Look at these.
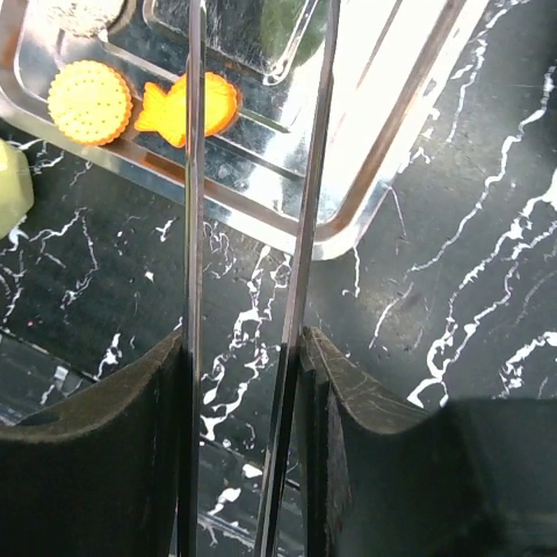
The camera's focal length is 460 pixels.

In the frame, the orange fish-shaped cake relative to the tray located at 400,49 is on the left.
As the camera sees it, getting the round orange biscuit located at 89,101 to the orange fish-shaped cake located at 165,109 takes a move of 4.4 cm right, 0.5 cm down and 0.0 cm back.
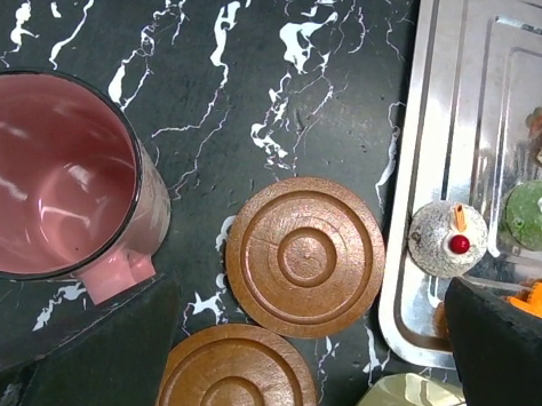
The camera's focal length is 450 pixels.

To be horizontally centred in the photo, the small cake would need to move left.
